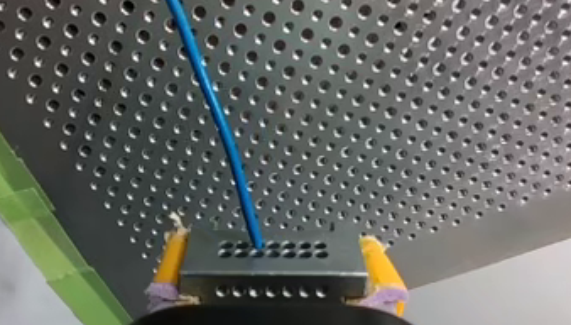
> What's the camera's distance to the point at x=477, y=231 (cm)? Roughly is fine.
46
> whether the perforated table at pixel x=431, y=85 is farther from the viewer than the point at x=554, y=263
no
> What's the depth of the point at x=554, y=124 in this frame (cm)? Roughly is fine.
41
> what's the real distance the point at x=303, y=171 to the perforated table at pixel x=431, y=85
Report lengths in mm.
115
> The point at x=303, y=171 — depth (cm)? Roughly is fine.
40
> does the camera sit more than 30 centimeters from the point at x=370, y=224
yes
